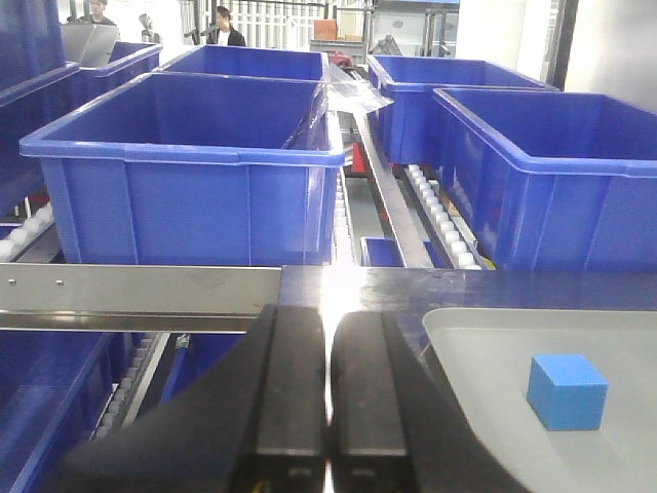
true distance the surface at [493, 336] to the surface at [302, 89] - 646 millimetres
the surface at [485, 357] depth from viewpoint - 408 millimetres
the surface at [32, 77] distance from lens - 807 millimetres
farther target (the surface at [493, 336], the surface at [477, 65]) - The surface at [477, 65]
the surface at [21, 270] camera range - 597 millimetres
nearest to cam (the surface at [438, 357]|the surface at [302, 89]) - The surface at [438, 357]
the surface at [21, 270] ↔ the surface at [477, 65] distance - 1171 millimetres
distance from the surface at [32, 77] to the surface at [485, 357] - 784 millimetres
